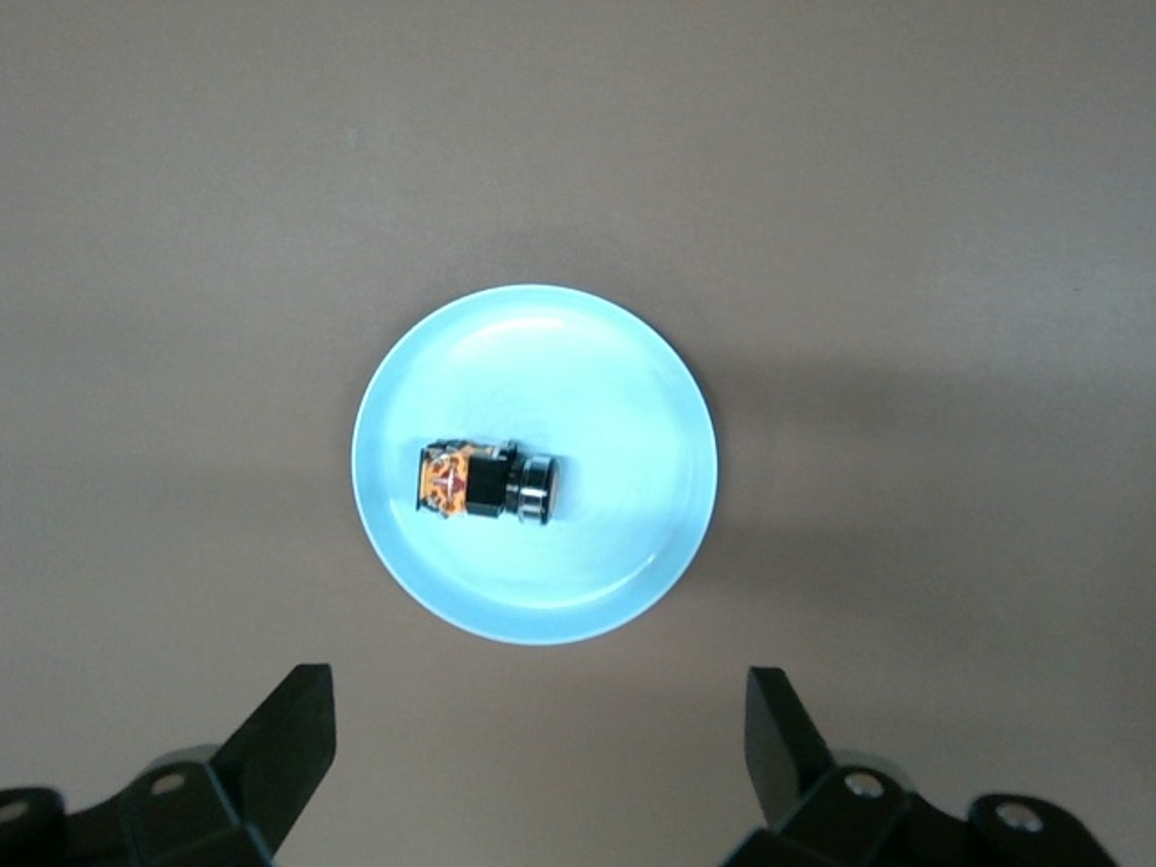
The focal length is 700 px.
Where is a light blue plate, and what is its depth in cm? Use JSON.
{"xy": [548, 369], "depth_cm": 35.8}
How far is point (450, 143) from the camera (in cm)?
34.7
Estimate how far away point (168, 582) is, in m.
0.396
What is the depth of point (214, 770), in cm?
11.2
